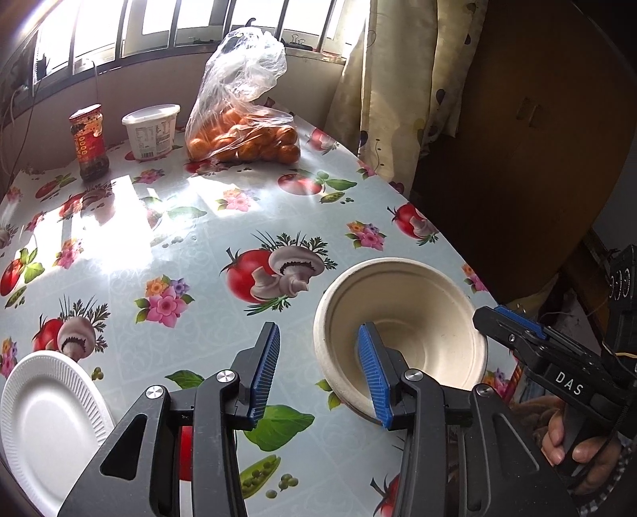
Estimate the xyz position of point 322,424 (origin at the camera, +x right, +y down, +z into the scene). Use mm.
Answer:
(5, 118, 155)

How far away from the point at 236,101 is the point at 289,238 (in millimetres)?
279

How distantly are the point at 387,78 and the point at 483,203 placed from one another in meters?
0.613

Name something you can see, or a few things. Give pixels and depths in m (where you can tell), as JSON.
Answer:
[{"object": "red jar", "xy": [88, 143]}, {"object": "white tub", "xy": [151, 129], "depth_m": 0.305}, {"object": "curtain", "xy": [394, 80], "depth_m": 0.413}]

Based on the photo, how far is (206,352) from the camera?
173mm

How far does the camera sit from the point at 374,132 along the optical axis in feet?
1.642

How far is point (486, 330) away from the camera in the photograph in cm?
14.6

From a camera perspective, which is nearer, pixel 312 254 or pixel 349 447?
pixel 349 447

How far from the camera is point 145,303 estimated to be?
183 mm

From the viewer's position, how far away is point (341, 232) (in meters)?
0.304

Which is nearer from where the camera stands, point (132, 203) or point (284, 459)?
point (284, 459)

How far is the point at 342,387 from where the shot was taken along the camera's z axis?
12.7cm

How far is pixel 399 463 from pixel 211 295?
0.218 meters

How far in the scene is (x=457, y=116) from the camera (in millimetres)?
705

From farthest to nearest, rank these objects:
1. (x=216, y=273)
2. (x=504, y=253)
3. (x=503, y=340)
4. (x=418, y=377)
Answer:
1. (x=504, y=253)
2. (x=216, y=273)
3. (x=503, y=340)
4. (x=418, y=377)

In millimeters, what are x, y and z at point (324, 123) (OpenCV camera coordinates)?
(26, -467, 698)

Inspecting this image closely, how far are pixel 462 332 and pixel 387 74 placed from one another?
0.548m

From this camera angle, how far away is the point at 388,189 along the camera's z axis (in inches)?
14.88
